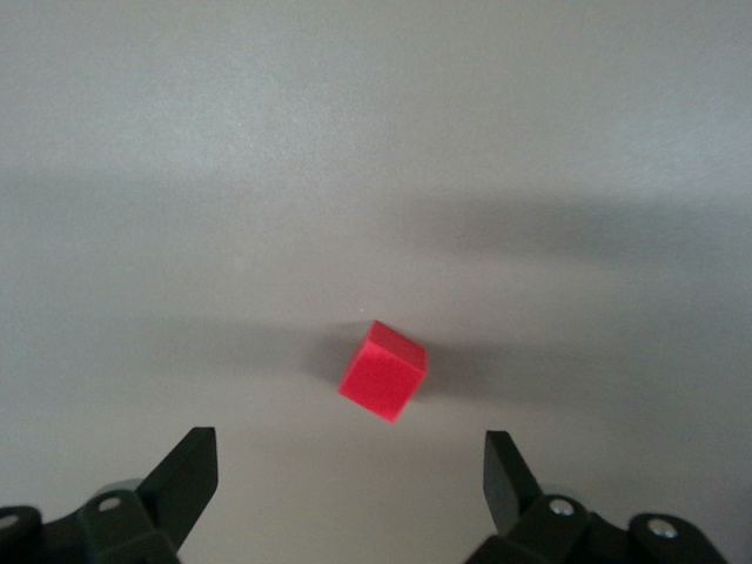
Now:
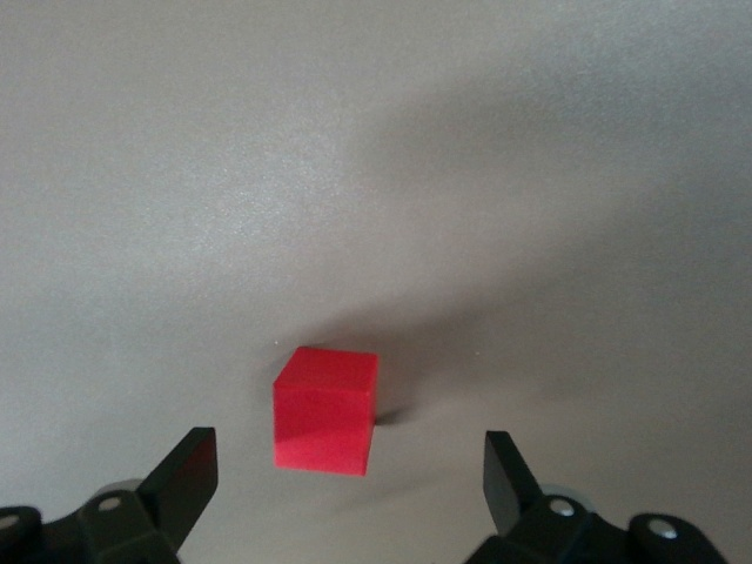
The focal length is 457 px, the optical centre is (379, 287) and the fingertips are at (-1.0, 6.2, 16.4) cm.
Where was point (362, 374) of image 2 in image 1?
[416, 359]
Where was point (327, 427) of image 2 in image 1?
[388, 383]
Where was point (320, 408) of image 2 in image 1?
[388, 368]
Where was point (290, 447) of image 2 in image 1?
[354, 384]
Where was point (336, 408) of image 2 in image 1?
[398, 373]
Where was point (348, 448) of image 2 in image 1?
[395, 402]
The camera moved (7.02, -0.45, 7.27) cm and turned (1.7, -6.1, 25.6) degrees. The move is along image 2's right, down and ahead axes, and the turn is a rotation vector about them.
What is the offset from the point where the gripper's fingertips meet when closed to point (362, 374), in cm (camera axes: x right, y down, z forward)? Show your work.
Same point in image 1: (416, 359)
Lens distortion: small
Without the rotation = (416, 359) rotated by (-1.7, 6.1, -25.6) degrees = (496, 339)
Shift in x = 496 - 362 = 134 px
Pixels from centre = 496 - 379 = 117 px
Depth = (focal length * move right - pixels from centre * move ahead) / shift = (457 * 7.02 - 117 * 7.27) / 134 = (3208.14 - 850.59) / 134 = 2357.55 / 134 = 17.6 cm
Right of the camera = (x - centre x) * depth / focal length = (362 - 379) * 17.6 / 457 = -0.7 cm
Down from the camera = (y - centre y) * depth / focal length = (374 - 287) * 17.6 / 457 = 3.4 cm
Offset = (right, down, depth) - fingertips = (-0.7, 3.4, 17.6) - (-1.0, 6.2, 16.4) = (0.3, -2.8, 1.2) cm
Between the fingers? no
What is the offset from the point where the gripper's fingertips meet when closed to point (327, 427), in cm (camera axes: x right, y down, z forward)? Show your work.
Same point in image 1: (388, 383)
Lens distortion: small
Without the rotation = (388, 383) rotated by (-1.7, 6.1, -25.6) degrees = (480, 374)
Shift in x = 480 - 327 = 153 px
Pixels from centre = 480 - 379 = 101 px
Depth = (focal length * move right - pixels from centre * move ahead) / shift = (457 * 7.02 - 101 * 7.27) / 153 = (3208.14 - 734.27) / 153 = 2473.87 / 153 = 16.2 cm
Right of the camera = (x - centre x) * depth / focal length = (327 - 379) * 16.2 / 457 = -1.8 cm
Down from the camera = (y - centre y) * depth / focal length = (427 - 287) * 16.2 / 457 = 5.0 cm
Offset = (right, down, depth) - fingertips = (-1.8, 5.0, 16.2) - (-1.0, 6.2, 16.4) = (-0.8, -1.2, -0.2) cm
Between the fingers? maybe
